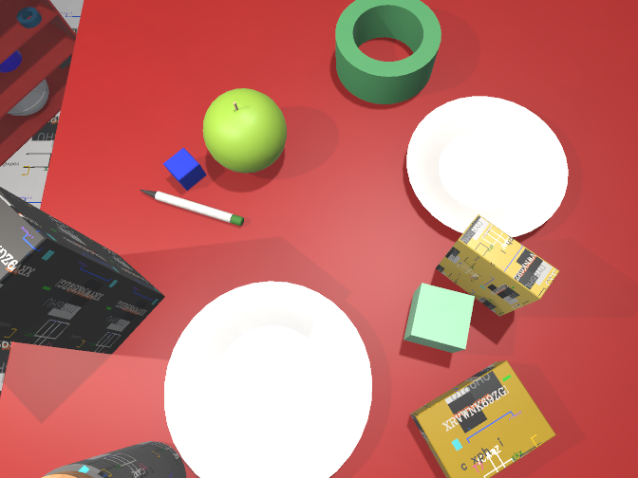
Is the plate near (x=487, y=165) farther from the camera than the box near (x=21, y=275), or is it the other way around?
the plate
Next: the spot at (x=118, y=13) or the spot at (x=377, y=74), which is closer to the camera?
the spot at (x=377, y=74)
Camera distance of the spot at (x=13, y=353)? Use meters.
0.438 metres
The spot at (x=179, y=365) is how far from the camera? Use meters.
0.410 metres
how far away is the plate near (x=487, y=165) from the box near (x=21, y=275)
Use meters.
0.423 metres
